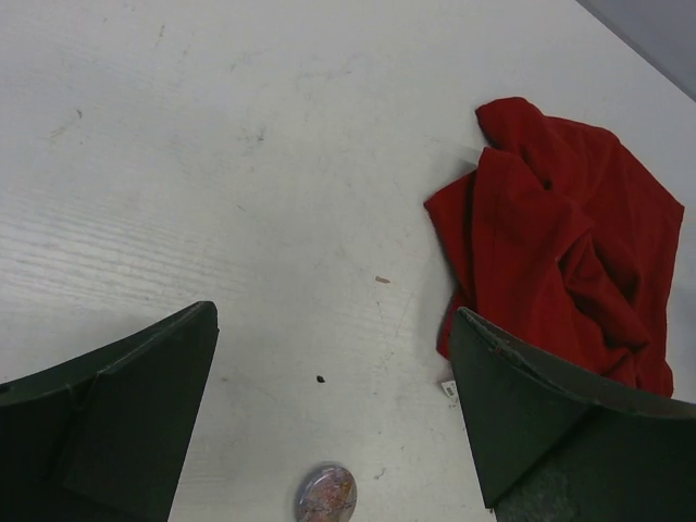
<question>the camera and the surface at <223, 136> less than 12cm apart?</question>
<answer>No.</answer>
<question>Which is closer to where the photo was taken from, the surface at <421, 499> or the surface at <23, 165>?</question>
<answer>surface at <23, 165></answer>
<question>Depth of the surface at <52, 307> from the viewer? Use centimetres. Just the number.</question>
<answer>20.1</answer>
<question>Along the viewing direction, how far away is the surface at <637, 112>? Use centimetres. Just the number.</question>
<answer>50.7</answer>
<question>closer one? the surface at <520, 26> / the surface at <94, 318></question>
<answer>surface at <94, 318></answer>
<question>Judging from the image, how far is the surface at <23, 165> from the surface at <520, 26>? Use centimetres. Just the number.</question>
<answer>42.2</answer>
